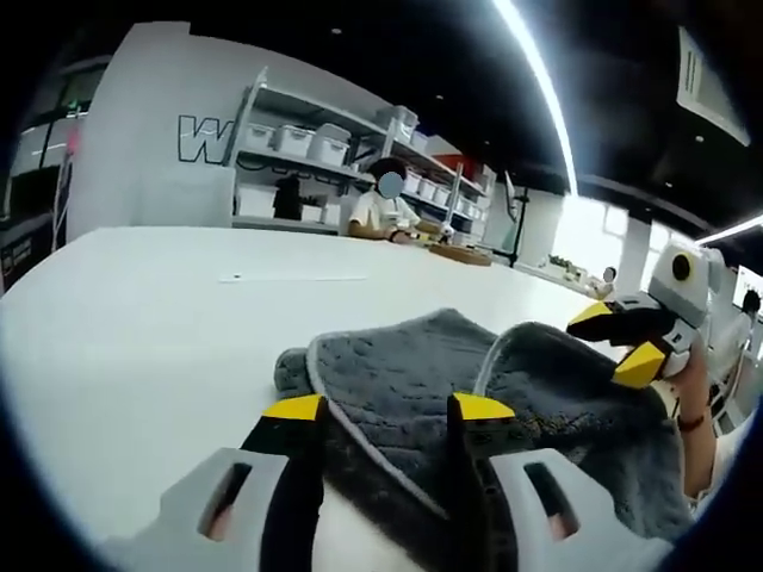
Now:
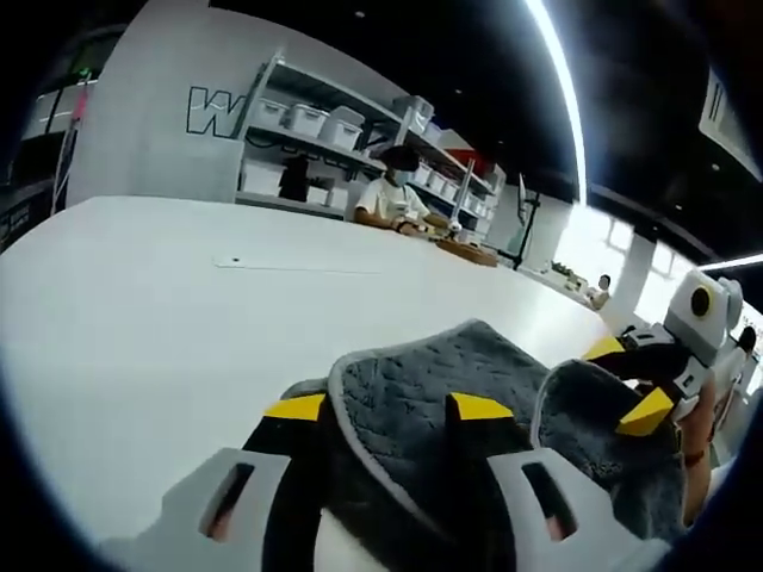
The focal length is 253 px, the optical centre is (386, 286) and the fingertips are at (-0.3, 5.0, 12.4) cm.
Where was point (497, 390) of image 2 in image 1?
[463, 366]
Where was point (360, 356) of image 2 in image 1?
[334, 336]
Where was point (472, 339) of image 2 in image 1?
[442, 324]
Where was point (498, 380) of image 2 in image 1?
[464, 357]
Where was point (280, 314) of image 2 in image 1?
[277, 316]
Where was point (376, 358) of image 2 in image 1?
[348, 337]
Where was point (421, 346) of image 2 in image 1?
[393, 330]
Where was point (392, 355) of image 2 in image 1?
[364, 336]
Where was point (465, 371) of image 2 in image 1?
[436, 350]
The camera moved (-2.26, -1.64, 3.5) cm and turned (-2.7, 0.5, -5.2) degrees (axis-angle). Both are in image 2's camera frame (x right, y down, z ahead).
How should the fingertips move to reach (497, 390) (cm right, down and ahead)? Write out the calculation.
In image 1: (463, 366)
Lens distortion: too large to triangulate
Depth ≈ 16.8 cm
Right of the camera ≈ 8.5 cm
Down from the camera ≈ 7.9 cm
Offset = (right, down, depth) - fingertips = (8.5, 7.9, 16.8) - (-0.3, 5.0, 12.4) = (8.8, 2.9, 4.4) cm
Between the fingers? no
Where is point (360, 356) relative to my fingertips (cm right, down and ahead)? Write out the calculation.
In image 1: (334, 336)
Lens distortion: small
Corrected for the turn = (334, 336) rotated by (2.7, -0.5, 5.2) degrees = (328, 319)
Shift in y = 319 - 356 = -37 px
Pixels from centre = 319 - 286 = 33 px
Depth = (focal length * move down - pixels from centre * move ahead) / shift = (253 * (-1.64) - 33 * 3.5) / (-37) = (-414.92 - 115.5) / (-37) = -530.42 / (-37) = 14.3 cm
Right of the camera = (x - centre x) * depth / focal length = (360 - 386) * 14.3 / 253 = -1.5 cm
Down from the camera = (y - centre y) * depth / focal length = (356 - 286) * 14.3 / 253 = 4.0 cm
Offset = (right, down, depth) - fingertips = (-1.5, 4.0, 14.3) - (-0.3, 5.0, 12.4) = (-1.2, -1.0, 1.9) cm
Between the fingers? no
